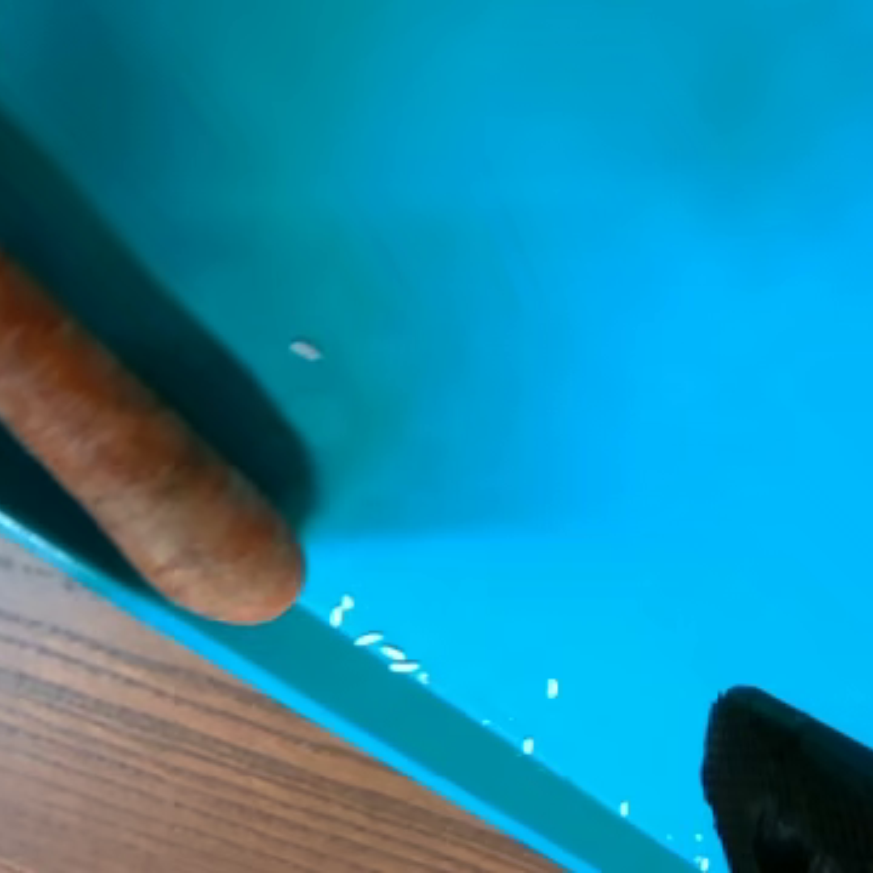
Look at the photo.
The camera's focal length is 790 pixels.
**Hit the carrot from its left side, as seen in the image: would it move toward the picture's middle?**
Yes

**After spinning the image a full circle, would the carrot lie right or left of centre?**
Left

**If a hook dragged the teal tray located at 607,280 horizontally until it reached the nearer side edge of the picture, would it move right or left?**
Right

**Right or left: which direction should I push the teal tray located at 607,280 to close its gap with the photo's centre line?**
Left

